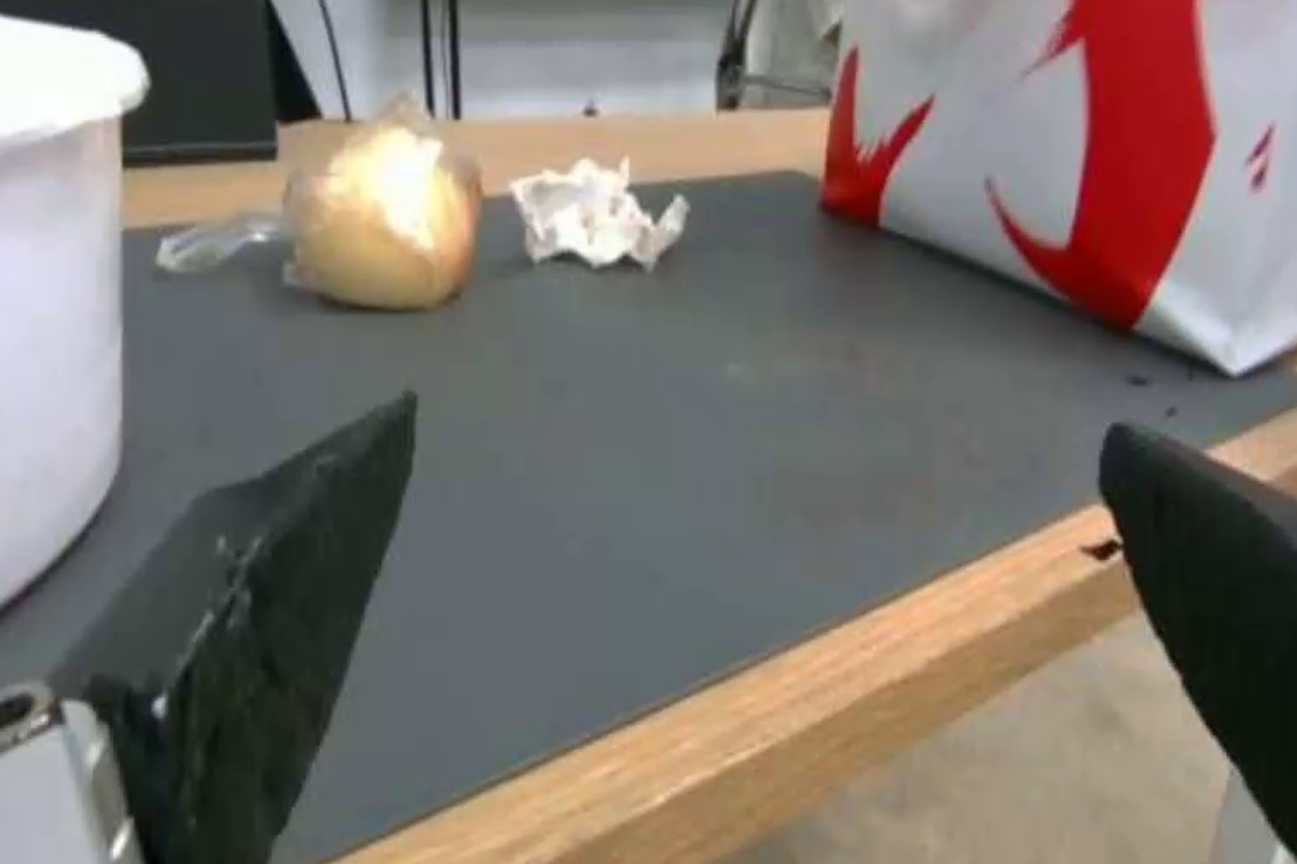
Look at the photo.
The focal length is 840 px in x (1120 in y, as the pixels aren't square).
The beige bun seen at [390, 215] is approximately 7.8 cm in width.
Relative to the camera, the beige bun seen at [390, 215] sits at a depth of 36.7 cm.
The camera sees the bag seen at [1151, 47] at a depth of 36.3 cm.
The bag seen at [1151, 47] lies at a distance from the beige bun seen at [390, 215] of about 33.8 cm.
